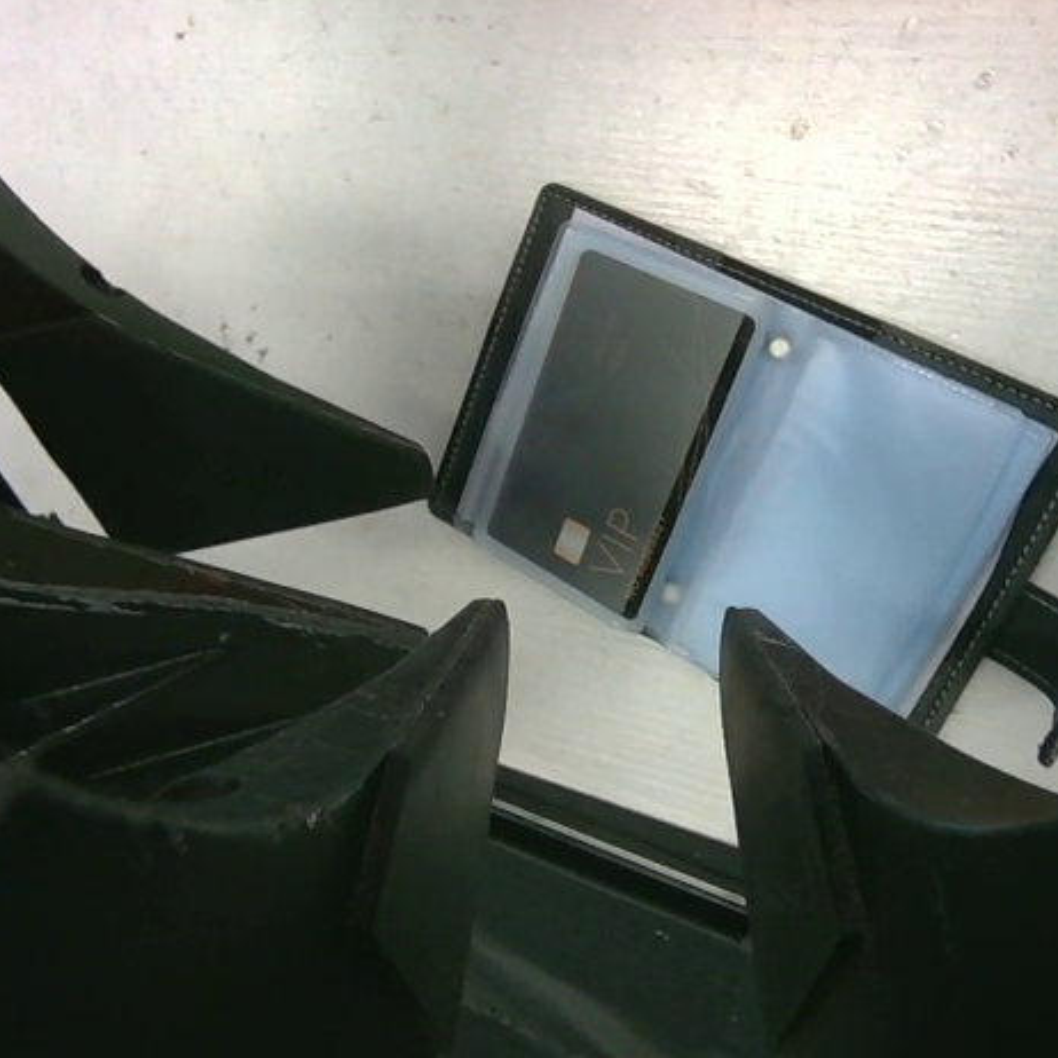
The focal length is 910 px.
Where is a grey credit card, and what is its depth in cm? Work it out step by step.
Position in the image: (637, 372)
Opposite edges: (552, 571), (671, 284)
Span in the image = √((671 − 552)² + (571 − 284)²) = 311 px
Physical span ≈ 8.5 cm
Distance = focal length × physical span / span in the image = 910 × 8.5 / 311 = 24.9 cm
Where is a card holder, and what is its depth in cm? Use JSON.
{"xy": [692, 440], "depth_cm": 23.3}
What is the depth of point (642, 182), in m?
0.240
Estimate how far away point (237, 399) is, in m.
0.192
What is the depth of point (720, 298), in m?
0.231
